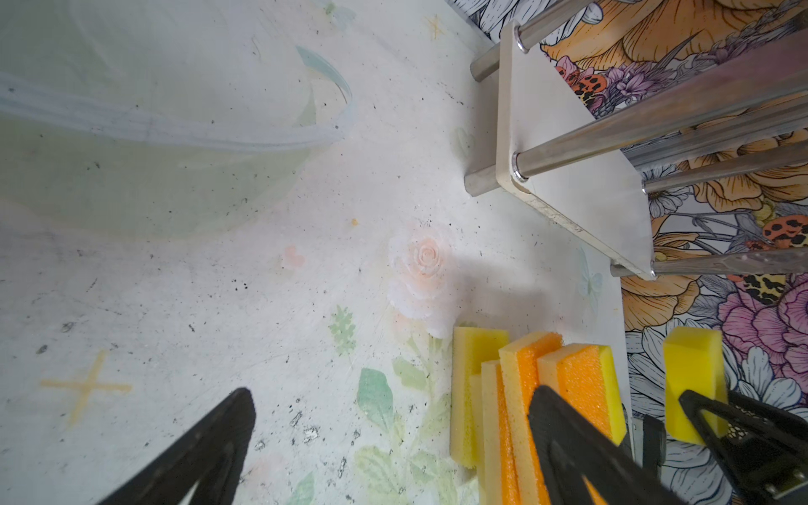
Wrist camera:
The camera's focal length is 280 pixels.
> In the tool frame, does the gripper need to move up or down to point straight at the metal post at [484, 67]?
Up.
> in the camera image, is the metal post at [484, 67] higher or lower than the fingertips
Higher.
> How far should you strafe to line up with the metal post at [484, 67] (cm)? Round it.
Right 12 centimeters.
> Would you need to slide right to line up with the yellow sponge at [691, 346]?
Yes.
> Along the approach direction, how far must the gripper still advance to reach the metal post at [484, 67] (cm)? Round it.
37 centimeters.
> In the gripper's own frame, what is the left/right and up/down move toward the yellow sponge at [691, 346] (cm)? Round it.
Right 25 centimeters and down 9 centimeters.
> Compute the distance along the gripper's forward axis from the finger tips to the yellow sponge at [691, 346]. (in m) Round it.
0.12 meters.
